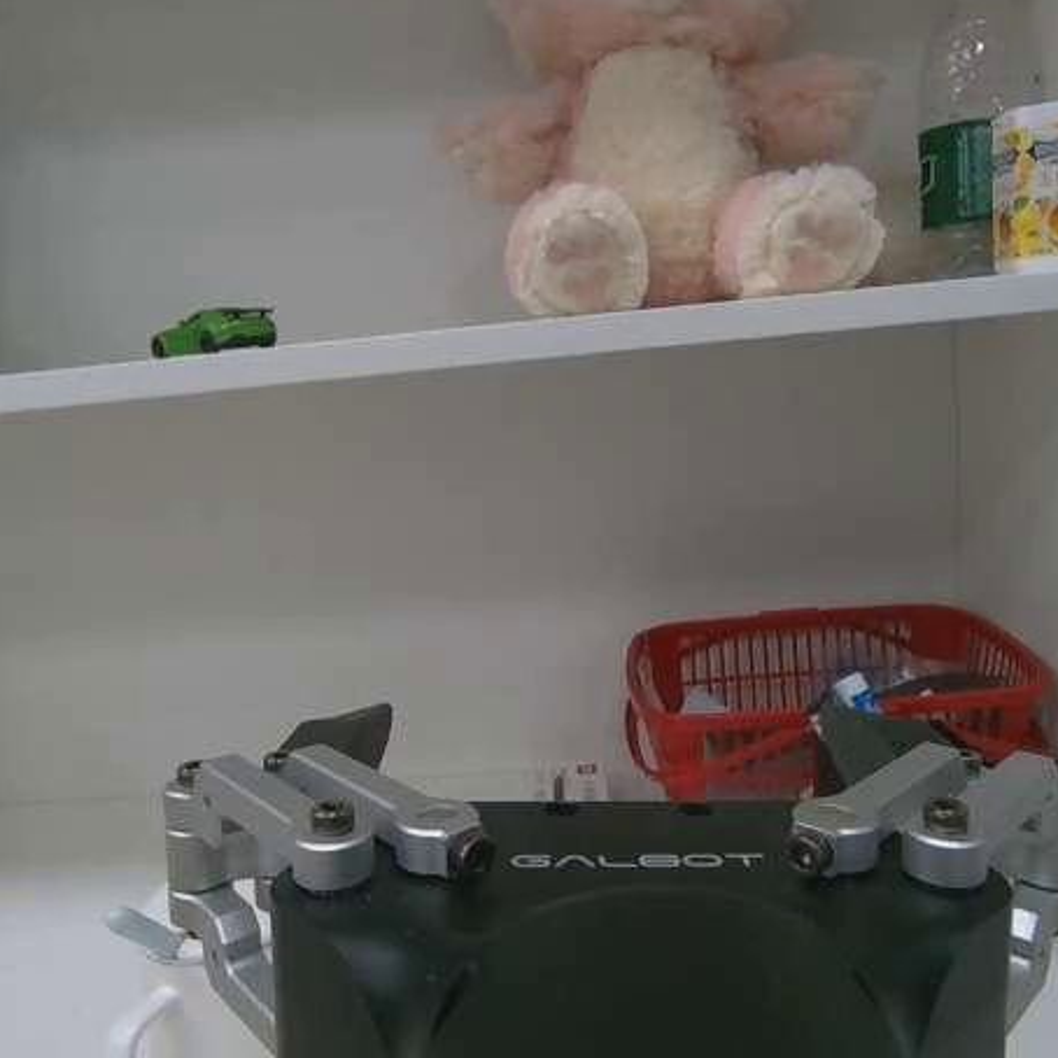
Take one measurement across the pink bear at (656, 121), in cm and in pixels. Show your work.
Real size ~ 23.7 cm
Edge pixels: (452, 131), (866, 112)
Size in pixels = sqrt((866 - 452)**2 + (131 - 112)**2) = 414 px
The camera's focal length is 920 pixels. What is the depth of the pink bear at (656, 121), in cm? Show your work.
Distance from the camera = focal length * real size / size in pixels = 920 * 23.7 / 414 = 52.7 cm
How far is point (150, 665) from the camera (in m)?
0.733
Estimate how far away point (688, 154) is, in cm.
50.5
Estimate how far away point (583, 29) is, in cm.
52.3
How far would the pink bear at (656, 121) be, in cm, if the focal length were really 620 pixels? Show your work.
Distance from the camera = focal length * real size / size in pixels = 620 * 23.7 / 414 = 35.5 cm
